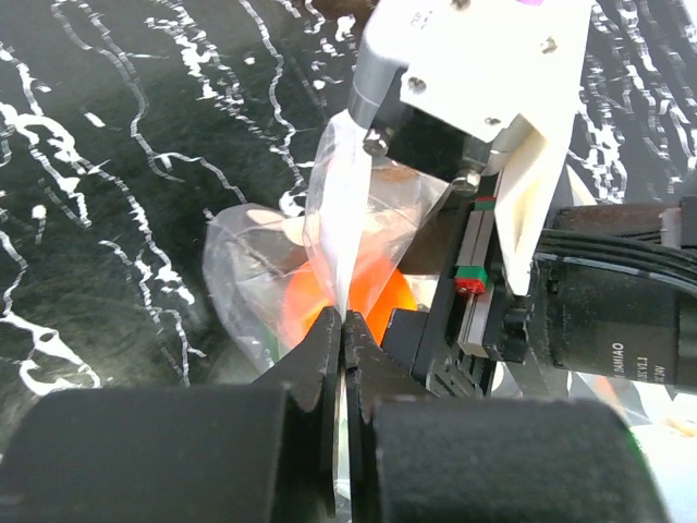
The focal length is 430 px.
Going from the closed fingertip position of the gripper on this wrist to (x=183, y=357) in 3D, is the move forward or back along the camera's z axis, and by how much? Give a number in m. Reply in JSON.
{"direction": "forward", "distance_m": 0.095}

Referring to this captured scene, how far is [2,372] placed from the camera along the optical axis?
0.209 m

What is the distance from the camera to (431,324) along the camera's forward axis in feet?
0.361

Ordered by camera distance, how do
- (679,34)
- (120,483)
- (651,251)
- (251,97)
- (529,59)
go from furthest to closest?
(679,34)
(251,97)
(651,251)
(529,59)
(120,483)

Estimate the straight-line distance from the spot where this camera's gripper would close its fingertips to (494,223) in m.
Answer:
0.061

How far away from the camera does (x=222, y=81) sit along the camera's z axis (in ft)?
0.881

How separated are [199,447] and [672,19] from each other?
676 millimetres

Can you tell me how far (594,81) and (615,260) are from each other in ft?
1.302

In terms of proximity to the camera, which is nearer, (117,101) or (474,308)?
(474,308)

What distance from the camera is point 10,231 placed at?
216 mm

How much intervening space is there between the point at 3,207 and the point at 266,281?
5.46 inches

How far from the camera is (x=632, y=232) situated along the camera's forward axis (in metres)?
0.120

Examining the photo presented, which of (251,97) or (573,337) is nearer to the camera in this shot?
(573,337)

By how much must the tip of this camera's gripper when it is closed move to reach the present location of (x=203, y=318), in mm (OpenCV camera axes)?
(-85, 12, 101)

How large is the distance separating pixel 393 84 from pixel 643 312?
91 millimetres

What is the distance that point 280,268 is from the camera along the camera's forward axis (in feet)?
0.831

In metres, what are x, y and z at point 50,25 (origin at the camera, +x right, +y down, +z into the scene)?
(-0.165, -0.132, 0.232)

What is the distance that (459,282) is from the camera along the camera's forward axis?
0.113 m

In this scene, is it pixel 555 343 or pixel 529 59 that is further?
pixel 555 343

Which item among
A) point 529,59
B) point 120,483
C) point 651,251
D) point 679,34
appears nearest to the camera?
point 120,483

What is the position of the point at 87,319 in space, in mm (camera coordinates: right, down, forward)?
(-141, 29, 226)

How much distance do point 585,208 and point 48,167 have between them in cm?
25.6

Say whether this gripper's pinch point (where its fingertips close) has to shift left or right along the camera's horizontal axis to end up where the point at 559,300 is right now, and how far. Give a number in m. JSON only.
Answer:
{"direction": "right", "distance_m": 0.064}

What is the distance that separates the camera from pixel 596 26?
433 millimetres

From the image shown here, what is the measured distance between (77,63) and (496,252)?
9.95 inches

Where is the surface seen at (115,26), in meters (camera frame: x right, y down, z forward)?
(-0.137, -0.140, 0.246)

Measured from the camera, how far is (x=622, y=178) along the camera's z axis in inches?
16.78
